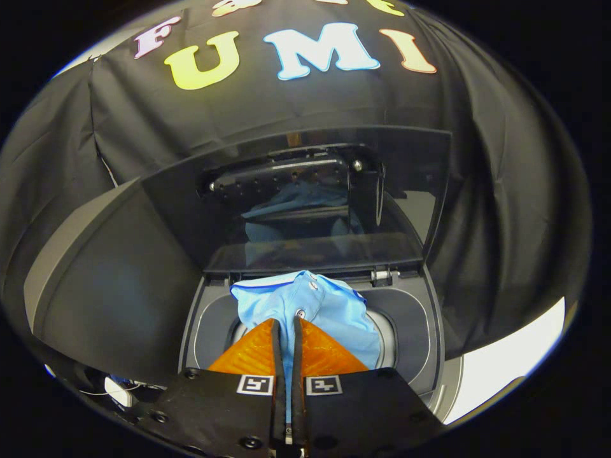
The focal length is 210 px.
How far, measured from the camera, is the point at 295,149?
177 mm

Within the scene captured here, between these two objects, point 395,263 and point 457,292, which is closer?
point 395,263

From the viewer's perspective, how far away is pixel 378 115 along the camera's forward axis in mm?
597

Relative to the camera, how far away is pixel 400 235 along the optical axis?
256mm

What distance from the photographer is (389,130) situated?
0.156 m

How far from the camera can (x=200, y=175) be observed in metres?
0.200

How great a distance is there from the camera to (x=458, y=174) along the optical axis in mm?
669

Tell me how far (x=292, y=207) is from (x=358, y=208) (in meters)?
0.073

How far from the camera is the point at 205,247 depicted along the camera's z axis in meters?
0.286

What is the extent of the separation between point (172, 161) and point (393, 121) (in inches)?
35.42

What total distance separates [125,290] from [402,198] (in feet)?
1.233

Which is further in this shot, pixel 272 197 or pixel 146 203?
pixel 146 203

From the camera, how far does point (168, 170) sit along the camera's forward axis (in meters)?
0.192

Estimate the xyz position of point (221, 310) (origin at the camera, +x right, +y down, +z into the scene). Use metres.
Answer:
(-0.144, 0.160, 0.312)

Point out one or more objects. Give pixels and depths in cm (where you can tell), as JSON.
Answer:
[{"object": "light blue shirt", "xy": [318, 305]}, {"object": "dark glass lid", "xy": [318, 190]}, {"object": "top-loading washing machine", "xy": [121, 299], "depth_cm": 17.7}]

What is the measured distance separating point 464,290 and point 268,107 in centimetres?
108.3

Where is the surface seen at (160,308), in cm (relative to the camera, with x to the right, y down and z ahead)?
(-22.1, 13.9, 24.0)

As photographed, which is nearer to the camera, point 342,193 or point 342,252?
point 342,193
